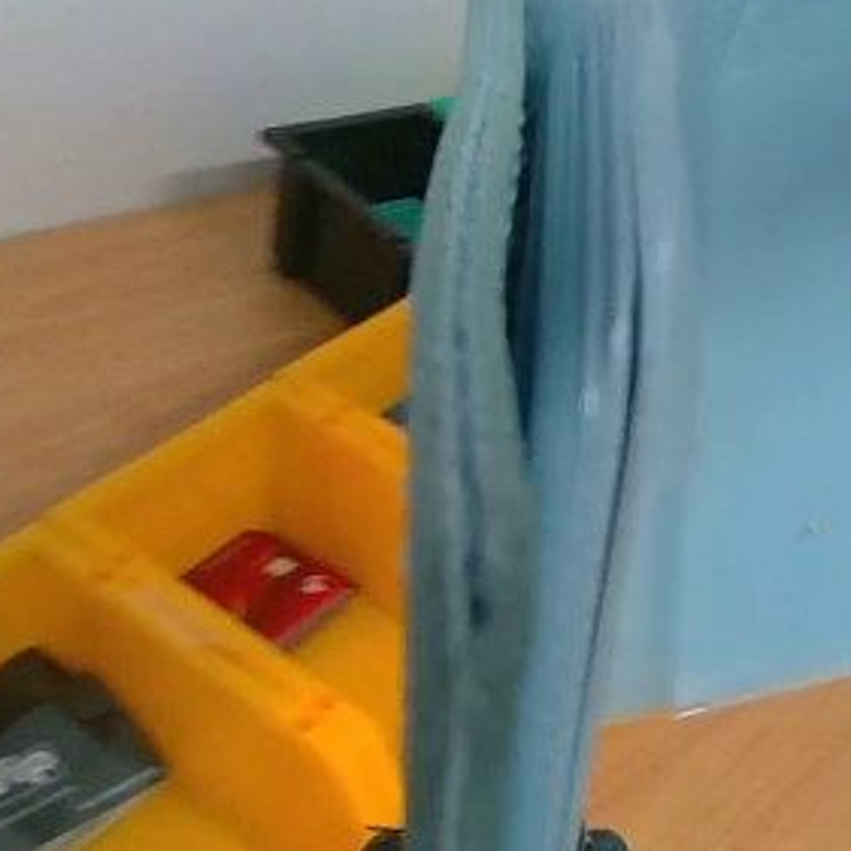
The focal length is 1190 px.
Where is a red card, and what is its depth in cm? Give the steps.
Pixel: (274, 586)
Endpoints: (224, 549), (325, 621)
Apparent size = √((325 − 224)² + (621 − 549)²) = 124 px
Physical size ≈ 5.4 cm
Distance = focal length × physical size ÷ apparent size = 1190 × 5.4 ÷ 124 = 51.8 cm
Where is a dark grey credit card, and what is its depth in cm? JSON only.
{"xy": [4, 791], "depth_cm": 37.2}
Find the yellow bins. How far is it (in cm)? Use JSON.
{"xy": [255, 761], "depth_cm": 37.9}
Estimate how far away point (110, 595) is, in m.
0.387
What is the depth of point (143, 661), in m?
0.390
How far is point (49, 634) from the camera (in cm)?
41.5
